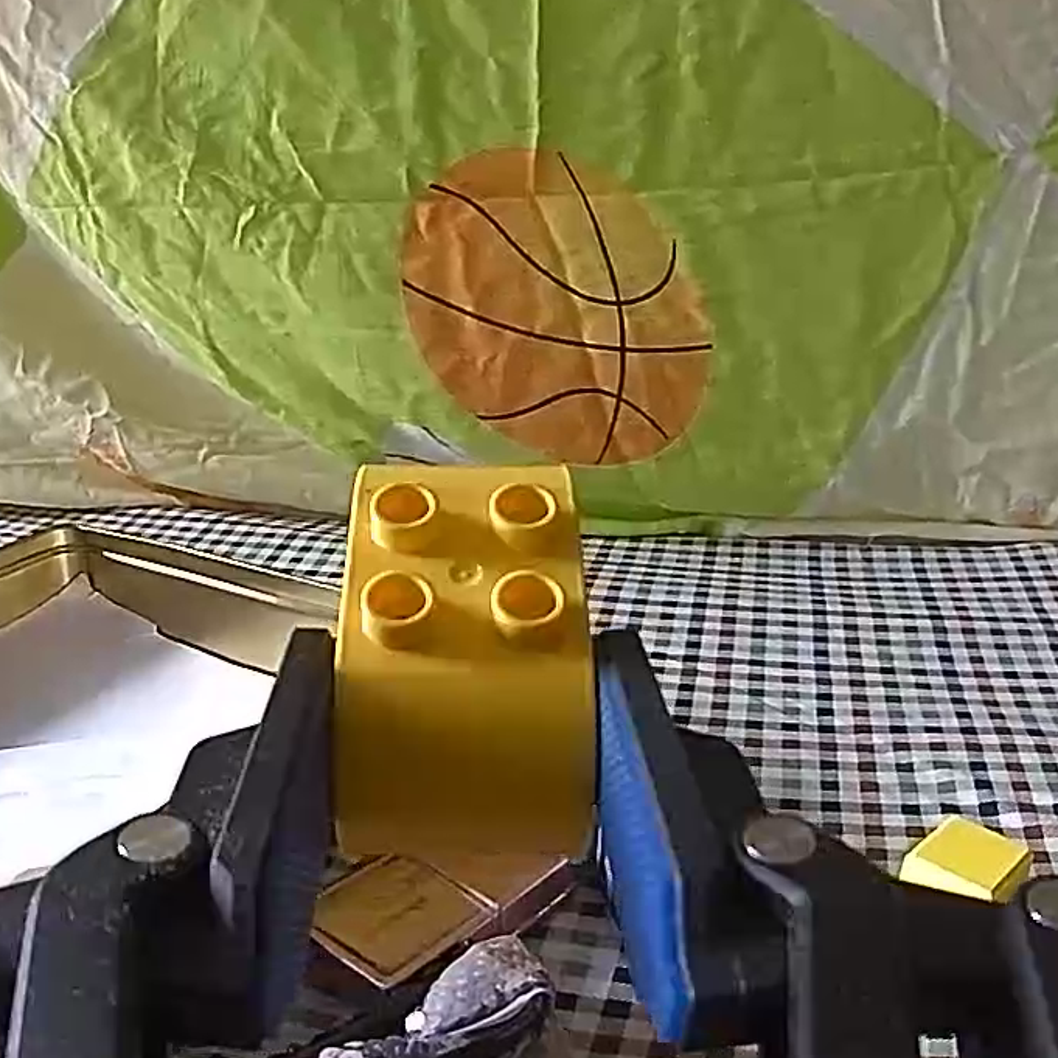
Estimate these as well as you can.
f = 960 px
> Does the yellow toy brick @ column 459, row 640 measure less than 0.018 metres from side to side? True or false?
False
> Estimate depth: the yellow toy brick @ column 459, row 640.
0.113 metres
